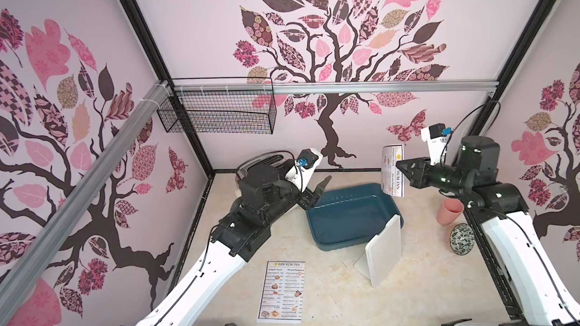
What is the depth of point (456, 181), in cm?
54.7
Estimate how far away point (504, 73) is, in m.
0.907
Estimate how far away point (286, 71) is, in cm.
91.7
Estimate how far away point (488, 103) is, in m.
0.991
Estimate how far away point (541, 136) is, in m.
0.793
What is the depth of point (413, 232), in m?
1.014
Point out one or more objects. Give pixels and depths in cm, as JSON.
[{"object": "white acrylic menu holder", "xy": [386, 246], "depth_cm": 89.1}, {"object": "black wire basket", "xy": [249, 111], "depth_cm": 81.7}]
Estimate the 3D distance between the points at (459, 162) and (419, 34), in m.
0.543
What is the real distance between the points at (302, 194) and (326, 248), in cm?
44.2
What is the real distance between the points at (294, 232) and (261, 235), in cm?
55.7
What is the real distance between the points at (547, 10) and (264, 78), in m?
0.897
